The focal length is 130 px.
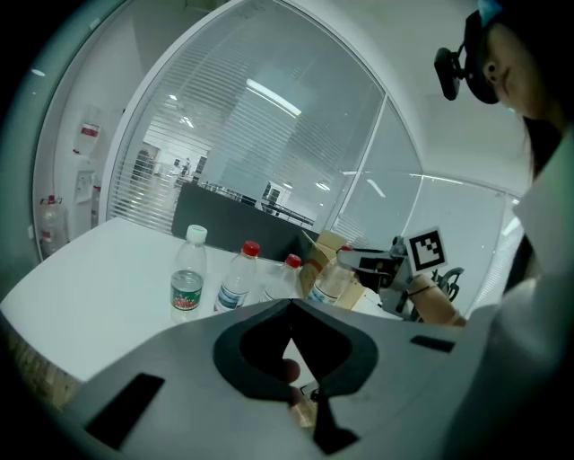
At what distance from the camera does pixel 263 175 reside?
0.649 metres

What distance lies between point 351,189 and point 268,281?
775mm

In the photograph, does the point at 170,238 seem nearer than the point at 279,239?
Yes

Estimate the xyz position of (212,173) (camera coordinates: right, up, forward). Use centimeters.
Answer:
(-35.6, 26.0, 54.5)

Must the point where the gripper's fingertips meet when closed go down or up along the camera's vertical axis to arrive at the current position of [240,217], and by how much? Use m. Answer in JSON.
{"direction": "up", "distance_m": 0.112}

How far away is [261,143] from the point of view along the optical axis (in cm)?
58.8

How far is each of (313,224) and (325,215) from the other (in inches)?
4.05

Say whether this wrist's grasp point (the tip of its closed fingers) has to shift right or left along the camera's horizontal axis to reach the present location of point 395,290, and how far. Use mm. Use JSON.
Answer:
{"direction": "right", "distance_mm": 172}

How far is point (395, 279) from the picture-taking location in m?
0.176

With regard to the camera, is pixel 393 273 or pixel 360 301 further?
pixel 360 301

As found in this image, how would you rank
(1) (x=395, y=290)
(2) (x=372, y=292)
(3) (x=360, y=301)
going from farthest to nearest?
(2) (x=372, y=292)
(3) (x=360, y=301)
(1) (x=395, y=290)

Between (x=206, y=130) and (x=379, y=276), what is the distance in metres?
0.788

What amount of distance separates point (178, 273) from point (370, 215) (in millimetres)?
1266

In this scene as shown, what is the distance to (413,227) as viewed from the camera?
1.393m

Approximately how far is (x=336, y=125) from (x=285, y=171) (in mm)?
456

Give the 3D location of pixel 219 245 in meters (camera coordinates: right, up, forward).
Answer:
(-0.337, -0.073, 0.603)

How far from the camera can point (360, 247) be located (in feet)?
3.749

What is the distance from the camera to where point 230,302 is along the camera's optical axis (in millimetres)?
249

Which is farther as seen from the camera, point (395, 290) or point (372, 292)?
point (372, 292)

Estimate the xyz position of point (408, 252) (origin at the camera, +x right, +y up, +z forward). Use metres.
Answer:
(0.182, -0.034, 0.166)

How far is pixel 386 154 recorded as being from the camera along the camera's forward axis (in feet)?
3.044

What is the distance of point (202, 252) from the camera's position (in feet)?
0.690

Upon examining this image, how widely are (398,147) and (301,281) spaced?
149.7cm

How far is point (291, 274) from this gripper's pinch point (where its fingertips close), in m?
0.187

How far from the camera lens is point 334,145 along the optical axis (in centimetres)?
73.3

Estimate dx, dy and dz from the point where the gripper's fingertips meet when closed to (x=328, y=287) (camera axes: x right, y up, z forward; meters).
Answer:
(0.070, -0.060, 0.144)

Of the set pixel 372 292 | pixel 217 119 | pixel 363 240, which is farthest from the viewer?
pixel 363 240
